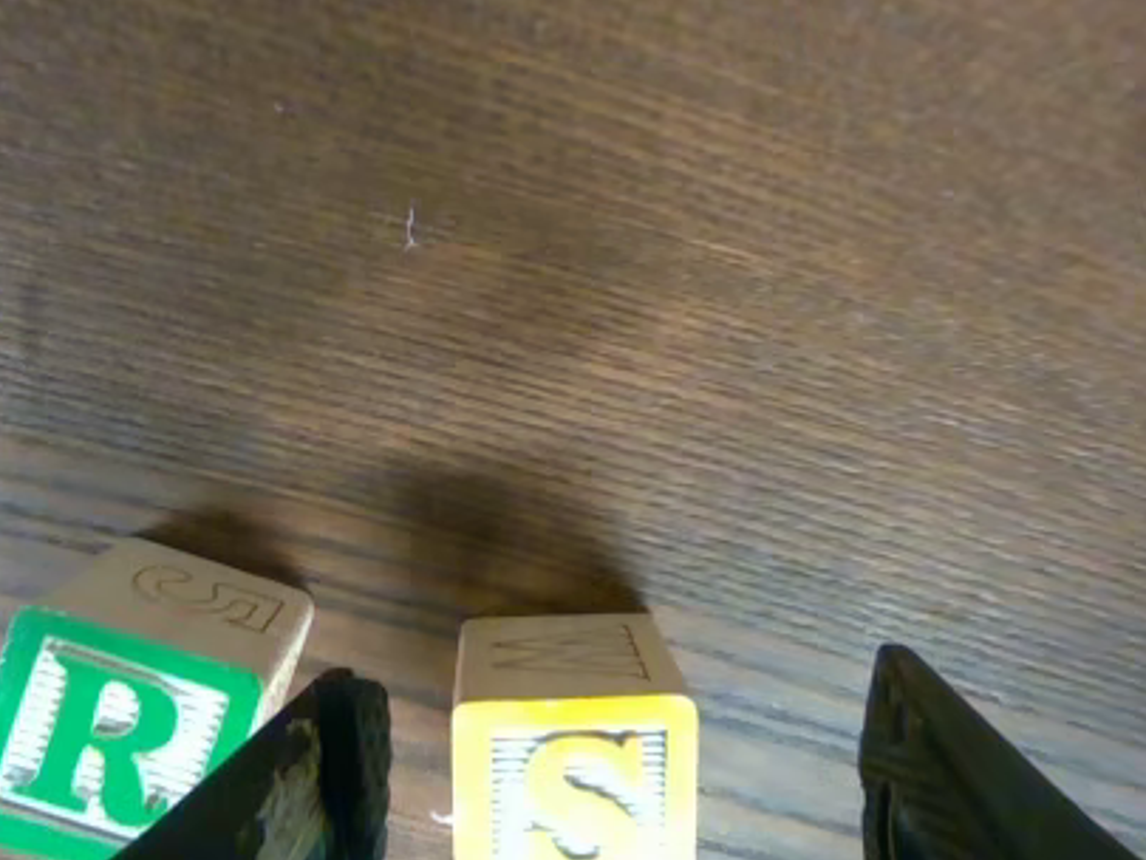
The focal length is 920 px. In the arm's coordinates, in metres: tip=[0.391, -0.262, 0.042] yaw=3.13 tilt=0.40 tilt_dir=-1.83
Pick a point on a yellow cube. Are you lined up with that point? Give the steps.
Yellow cube: pixel (575, 717)
Where the gripper would land: (554, 590)
Error right in the picture ≈ 0.001 m
Error up in the picture ≈ -0.008 m
Picture right, in the arm's axes = (cos(yaw), sin(yaw)) = (cos(3.13), sin(3.13)) = (-1.000, 0.012)
Picture up, in the arm's axes = (-sin(yaw), cos(yaw)) = (-0.012, -1.000)
Move = error right × picture right + error up × picture up = 0.001 × (-1.000, 0.012) + (-0.008) × (-0.012, -1.000) = (-0.001, 0.008) m
New position = tip + move = (0.391, -0.262) + (-0.001, 0.008) = (0.390, -0.254) m
Distance to move = √((-0.001)² + 0.008²) = 0.008 m
Lined up (within 0.02 m)? 0.008 < 0.02, so yes
